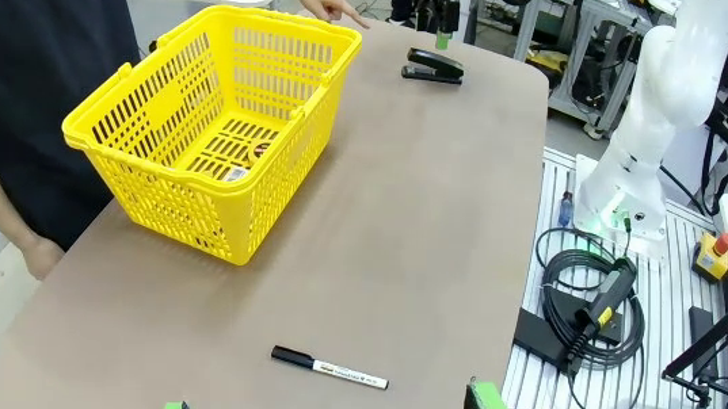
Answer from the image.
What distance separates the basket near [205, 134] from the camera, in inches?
30.5 in
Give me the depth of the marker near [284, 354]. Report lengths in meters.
0.556 m
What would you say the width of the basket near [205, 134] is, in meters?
0.274 m
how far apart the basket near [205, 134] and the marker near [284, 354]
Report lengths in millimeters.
401 mm
